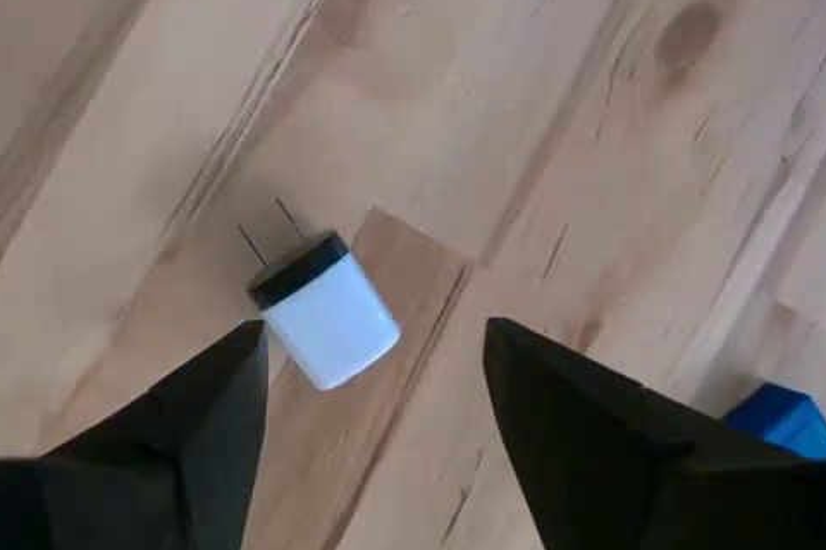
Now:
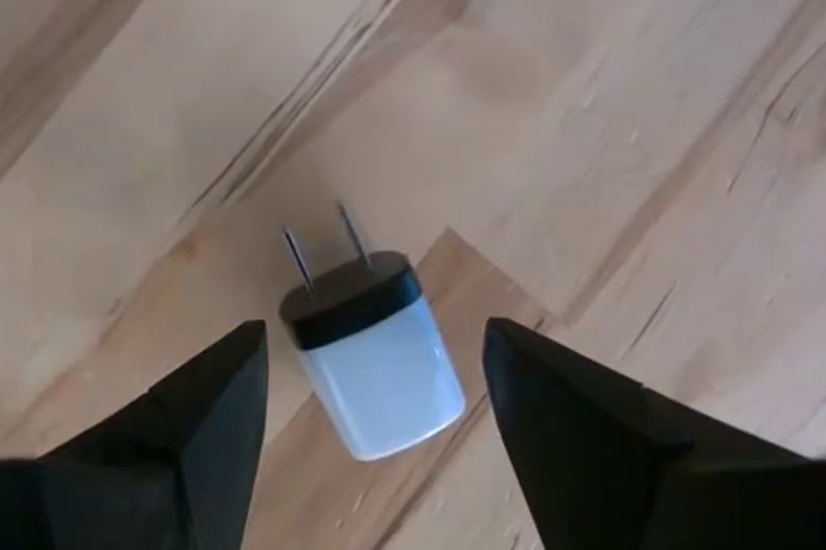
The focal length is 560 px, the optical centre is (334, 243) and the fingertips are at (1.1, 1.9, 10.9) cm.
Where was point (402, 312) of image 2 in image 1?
[334, 267]
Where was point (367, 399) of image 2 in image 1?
[319, 338]
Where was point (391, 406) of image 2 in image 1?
[339, 340]
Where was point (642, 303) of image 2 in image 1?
[544, 241]
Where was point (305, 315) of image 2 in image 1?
[260, 284]
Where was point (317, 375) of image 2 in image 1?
[277, 328]
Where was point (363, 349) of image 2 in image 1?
[308, 301]
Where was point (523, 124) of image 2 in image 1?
[418, 115]
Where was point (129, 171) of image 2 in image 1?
[115, 204]
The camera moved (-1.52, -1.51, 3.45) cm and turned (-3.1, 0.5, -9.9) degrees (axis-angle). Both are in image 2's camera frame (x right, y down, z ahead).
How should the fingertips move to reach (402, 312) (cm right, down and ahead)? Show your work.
Match in image 1: (334, 267)
Lens distortion: small
Corrected for the turn = (334, 267) rotated by (3.1, -0.5, 9.9) degrees = (328, 236)
Parallax in y = 236 - 312 = -76 px
Pixels from centre = 236 - 243 = -7 px
Depth = (focal length * move down - pixels from centre * move ahead) / parallax = (560 * (-1.51) - (-7) * 3.45) / (-76) = (-845.6 - (-24.15)) / (-76) = -821.45 / (-76) = 10.8 cm
Right of the camera = (x - centre x) * depth / focal length = (402 - 334) * 10.8 / 560 = 1.3 cm
Down from the camera = (y - centre y) * depth / focal length = (312 - 243) * 10.8 / 560 = 1.3 cm
Offset = (right, down, depth) - fingertips = (1.3, 1.3, 10.8) - (1.1, 1.9, 10.9) = (0.2, -0.6, -0.1) cm
Between the fingers? yes
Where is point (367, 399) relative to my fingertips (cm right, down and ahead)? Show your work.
Match in image 1: (319, 338)
Lens distortion: small
Corrected for the turn = (319, 338) rotated by (3.1, -0.5, 9.9) degrees = (301, 303)
Parallax in y = 303 - 399 = -96 px
Pixels from centre = 303 - 243 = 60 px
Depth = (focal length * move down - pixels from centre * move ahead) / parallax = (560 * (-1.51) - 60 * 3.45) / (-96) = (-845.6 - 207) / (-96) = -1052.6 / (-96) = 11.0 cm
Right of the camera = (x - centre x) * depth / focal length = (367 - 334) * 11.0 / 560 = 0.6 cm
Down from the camera = (y - centre y) * depth / focal length = (399 - 243) * 11.0 / 560 = 3.1 cm
Offset = (right, down, depth) - fingertips = (0.6, 3.1, 11.0) - (1.1, 1.9, 10.9) = (-0.5, 1.2, 0.1) cm
Between the fingers? maybe
